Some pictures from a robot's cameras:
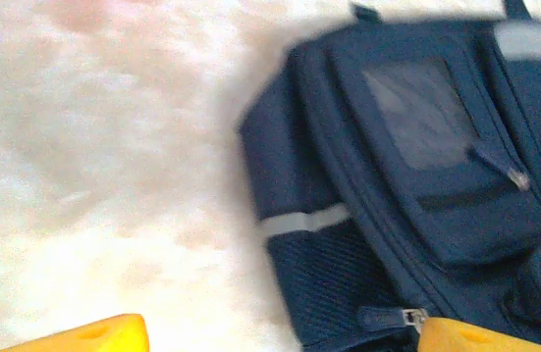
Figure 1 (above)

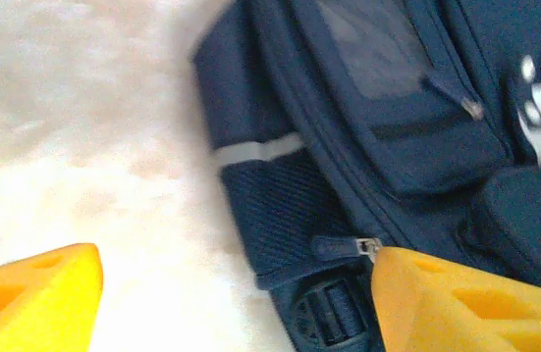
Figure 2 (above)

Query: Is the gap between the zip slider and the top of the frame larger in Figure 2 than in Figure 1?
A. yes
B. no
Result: B
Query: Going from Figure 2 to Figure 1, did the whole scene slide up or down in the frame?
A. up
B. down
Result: B
